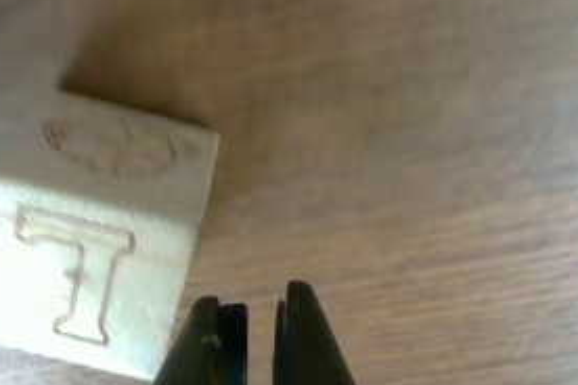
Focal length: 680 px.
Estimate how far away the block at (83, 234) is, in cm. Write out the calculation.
True size: about 4.1 cm
Opposite edges: (53, 357), (115, 105)
Size in pixels = sqrt((115 - 53)^2 + (357 - 105)^2) = 260 px
Distance from the camera = focal length * true size / size in pixels = 680 * 4.1 / 260 = 10.7 cm
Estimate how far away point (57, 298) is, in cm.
10.0
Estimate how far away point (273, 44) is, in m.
0.11
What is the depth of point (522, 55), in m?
0.11
